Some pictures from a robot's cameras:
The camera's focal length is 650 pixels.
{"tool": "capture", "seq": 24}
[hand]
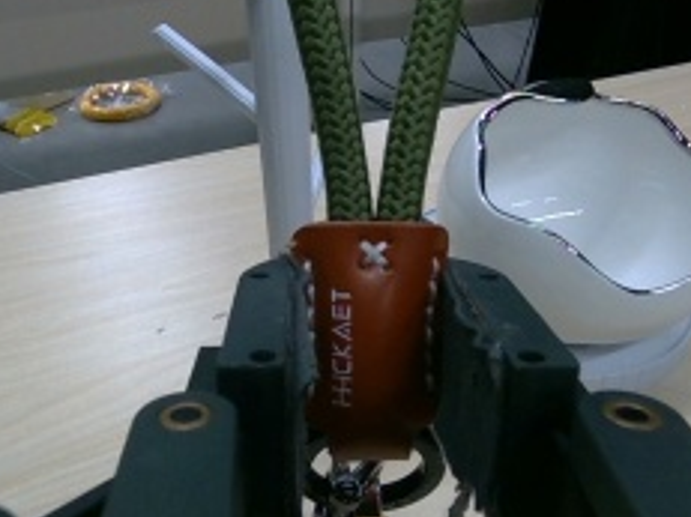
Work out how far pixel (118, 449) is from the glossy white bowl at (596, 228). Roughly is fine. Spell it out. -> Twenty-seven centimetres.
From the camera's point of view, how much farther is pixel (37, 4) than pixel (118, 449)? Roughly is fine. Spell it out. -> One hundred three centimetres.
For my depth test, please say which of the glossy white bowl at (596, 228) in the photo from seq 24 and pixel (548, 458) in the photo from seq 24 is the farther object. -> The glossy white bowl at (596, 228) in the photo from seq 24.
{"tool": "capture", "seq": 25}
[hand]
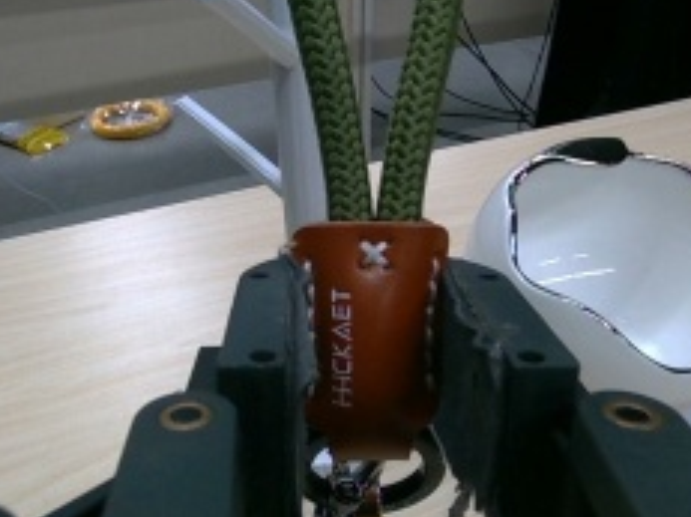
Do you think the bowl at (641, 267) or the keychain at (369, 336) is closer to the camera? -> The keychain.
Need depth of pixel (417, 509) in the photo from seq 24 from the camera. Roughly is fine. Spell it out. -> Twenty-six centimetres.
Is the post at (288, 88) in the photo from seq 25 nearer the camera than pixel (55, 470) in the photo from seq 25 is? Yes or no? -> Yes.
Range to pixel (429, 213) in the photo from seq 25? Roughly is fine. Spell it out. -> Forty-nine centimetres.
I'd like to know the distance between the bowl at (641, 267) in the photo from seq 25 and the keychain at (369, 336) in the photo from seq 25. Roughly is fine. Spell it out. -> Thirty centimetres.
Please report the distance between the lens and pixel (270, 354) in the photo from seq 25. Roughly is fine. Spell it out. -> Eight centimetres.
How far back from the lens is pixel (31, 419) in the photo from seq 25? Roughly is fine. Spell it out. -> Thirty-two centimetres.
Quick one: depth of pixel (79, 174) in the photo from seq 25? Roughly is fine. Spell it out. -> One hundred eighty-two centimetres.
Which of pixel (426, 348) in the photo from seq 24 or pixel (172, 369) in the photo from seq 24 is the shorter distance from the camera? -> Pixel (426, 348) in the photo from seq 24.
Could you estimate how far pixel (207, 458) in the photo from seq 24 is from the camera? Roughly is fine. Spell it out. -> Six centimetres.
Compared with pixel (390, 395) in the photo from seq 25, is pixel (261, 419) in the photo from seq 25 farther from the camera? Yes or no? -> No.
